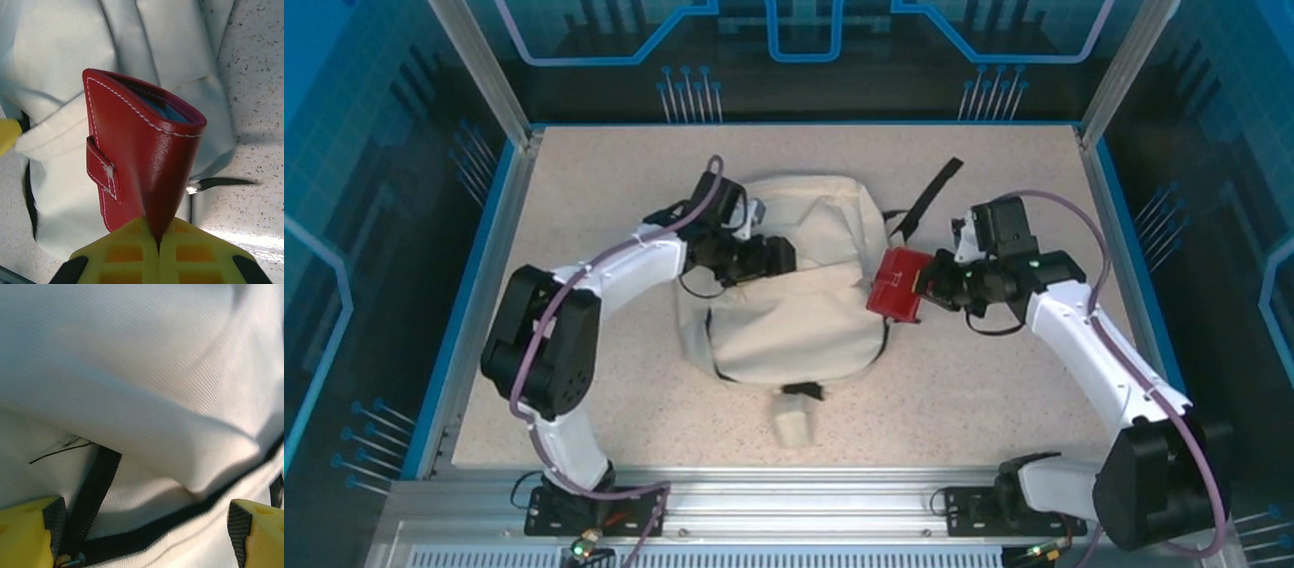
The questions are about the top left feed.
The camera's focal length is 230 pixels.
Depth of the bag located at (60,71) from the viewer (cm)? 22.9 centimetres.
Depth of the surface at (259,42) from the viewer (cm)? 18.9 centimetres.
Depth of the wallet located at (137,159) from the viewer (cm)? 8.1 centimetres.
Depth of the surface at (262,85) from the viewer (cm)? 19.1 centimetres.
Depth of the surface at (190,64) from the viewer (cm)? 20.8 centimetres.
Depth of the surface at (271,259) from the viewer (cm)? 19.7 centimetres.
